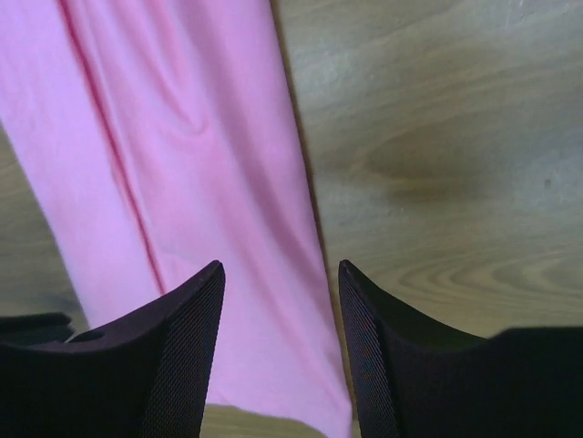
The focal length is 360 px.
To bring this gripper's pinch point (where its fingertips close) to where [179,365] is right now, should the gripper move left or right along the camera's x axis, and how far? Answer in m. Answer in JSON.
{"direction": "left", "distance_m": 0.023}

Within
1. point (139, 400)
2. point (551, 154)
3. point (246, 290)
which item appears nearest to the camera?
point (139, 400)

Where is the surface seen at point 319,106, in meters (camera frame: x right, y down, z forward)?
(0.013, -0.058, 0.181)

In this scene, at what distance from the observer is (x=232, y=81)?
0.629 ft

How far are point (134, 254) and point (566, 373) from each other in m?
0.286

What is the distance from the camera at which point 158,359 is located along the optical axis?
78mm

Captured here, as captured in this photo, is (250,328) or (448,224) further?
(250,328)

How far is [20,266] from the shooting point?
1.134 feet

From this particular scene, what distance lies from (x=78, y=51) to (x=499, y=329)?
29.7cm

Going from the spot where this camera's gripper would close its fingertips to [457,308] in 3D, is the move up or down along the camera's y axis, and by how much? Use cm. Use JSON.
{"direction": "down", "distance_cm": 2.9}

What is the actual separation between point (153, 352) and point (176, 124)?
0.559ft

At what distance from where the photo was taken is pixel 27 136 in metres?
0.269

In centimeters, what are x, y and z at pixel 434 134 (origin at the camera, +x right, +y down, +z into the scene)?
(6.6, -4.0, 16.6)

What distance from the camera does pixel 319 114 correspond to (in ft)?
0.597

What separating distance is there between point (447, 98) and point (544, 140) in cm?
4.4

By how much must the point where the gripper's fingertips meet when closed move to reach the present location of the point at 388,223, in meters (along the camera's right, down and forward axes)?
(0.057, -0.018, 0.042)

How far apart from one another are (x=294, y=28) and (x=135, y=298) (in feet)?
0.786

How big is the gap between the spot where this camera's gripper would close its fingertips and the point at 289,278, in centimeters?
8.2

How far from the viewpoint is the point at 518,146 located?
15.5cm

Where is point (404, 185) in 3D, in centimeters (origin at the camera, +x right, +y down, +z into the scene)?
(5.5, -1.8, 18.0)

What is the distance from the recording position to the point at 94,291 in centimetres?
31.1

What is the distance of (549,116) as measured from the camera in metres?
0.147

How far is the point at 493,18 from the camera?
142 mm

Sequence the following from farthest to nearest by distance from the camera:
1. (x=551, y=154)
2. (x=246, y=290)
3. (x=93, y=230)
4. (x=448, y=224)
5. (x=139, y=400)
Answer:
(x=93, y=230) > (x=246, y=290) > (x=448, y=224) > (x=551, y=154) > (x=139, y=400)

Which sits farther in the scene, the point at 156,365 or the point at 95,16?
the point at 95,16

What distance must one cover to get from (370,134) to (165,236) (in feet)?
0.528

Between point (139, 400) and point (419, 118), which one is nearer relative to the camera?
point (139, 400)
